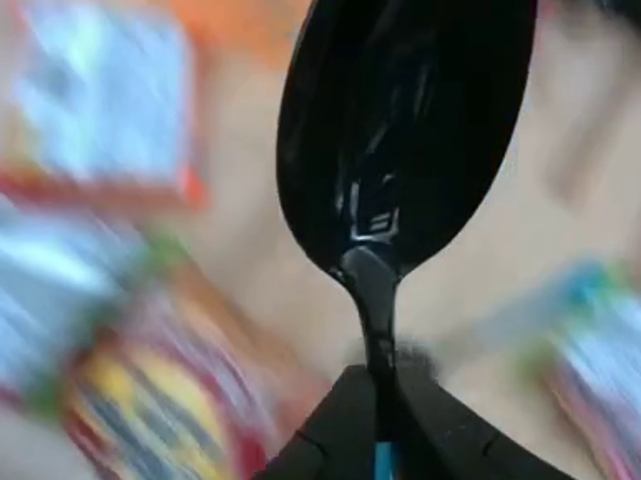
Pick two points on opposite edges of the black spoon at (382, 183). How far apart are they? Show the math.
True size ≈ 3.9 cm
Opposite edges: (276, 152), (473, 211)
Size in the image = √((473 − 276)² + (211 − 152)²) = 206 px
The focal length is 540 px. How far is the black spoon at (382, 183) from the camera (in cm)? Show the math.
Depth = focal length × true size ÷ size in the image = 540 × 3.9 ÷ 206 = 10.2 cm
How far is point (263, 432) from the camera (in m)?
0.232
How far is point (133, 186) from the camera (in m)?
0.304
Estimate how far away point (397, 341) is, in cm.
31.8
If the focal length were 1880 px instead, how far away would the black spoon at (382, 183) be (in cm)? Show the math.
Depth = focal length × true size ÷ size in the image = 1880 × 3.9 ÷ 206 = 35.6 cm
